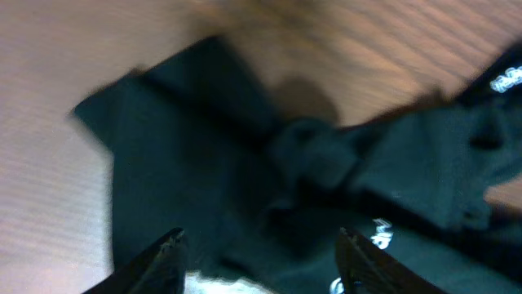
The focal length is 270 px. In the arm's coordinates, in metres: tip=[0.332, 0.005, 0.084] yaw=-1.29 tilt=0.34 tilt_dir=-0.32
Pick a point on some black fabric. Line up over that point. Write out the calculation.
Black fabric: at (238, 175)
Going straight down, the gripper lands at: (239, 182)
Error right in the picture ≈ 0.000 m
Error up in the picture ≈ 0.004 m
Picture right, in the arm's axes = (cos(yaw), sin(yaw)) = (cos(-1.29), sin(-1.29)) = (0.277, -0.961)
Picture up, in the arm's axes = (-sin(yaw), cos(yaw)) = (0.961, 0.277)
Move = error right × picture right + error up × picture up = 0.000 × (0.277, -0.961) + 0.004 × (0.961, 0.277) = (0.004, 0.001) m
Goal = tip + move = (0.332, 0.005) + (0.004, 0.001) = (0.336, 0.006) m
Distance to move = √(0.004² + 0.001²) = 0.004 m
Already lined up (within 0.02 m)? 0.004 < 0.02, so yes
